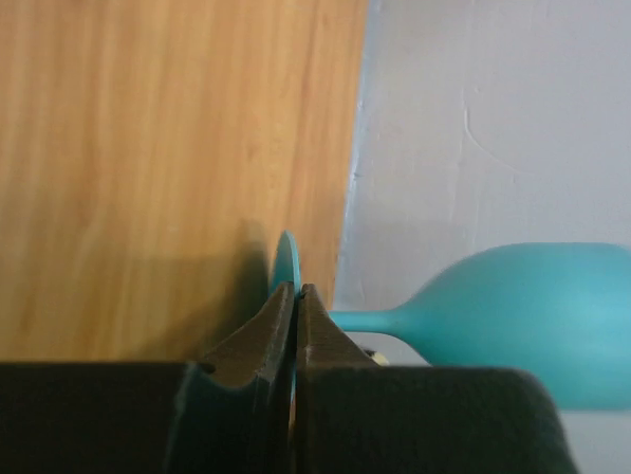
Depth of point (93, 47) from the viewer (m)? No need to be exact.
0.10 m.
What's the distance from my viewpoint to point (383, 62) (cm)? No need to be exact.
35 cm.
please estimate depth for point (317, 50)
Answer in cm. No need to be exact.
24 cm.
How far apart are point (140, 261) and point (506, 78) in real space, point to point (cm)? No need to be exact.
31 cm.
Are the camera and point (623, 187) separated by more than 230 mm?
Yes.
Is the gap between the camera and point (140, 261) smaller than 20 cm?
Yes.
